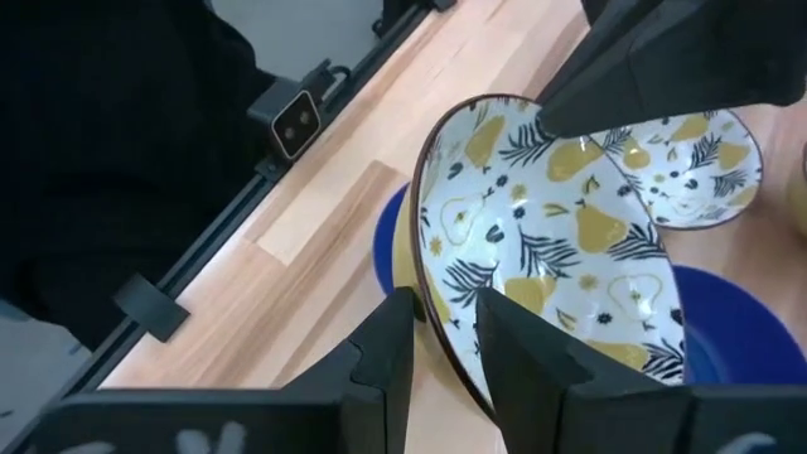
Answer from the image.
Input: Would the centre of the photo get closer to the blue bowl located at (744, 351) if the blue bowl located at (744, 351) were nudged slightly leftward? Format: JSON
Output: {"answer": "yes"}
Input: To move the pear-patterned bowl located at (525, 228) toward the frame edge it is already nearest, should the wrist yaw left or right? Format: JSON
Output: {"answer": "left"}
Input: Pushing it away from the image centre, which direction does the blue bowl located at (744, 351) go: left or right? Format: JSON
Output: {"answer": "right"}
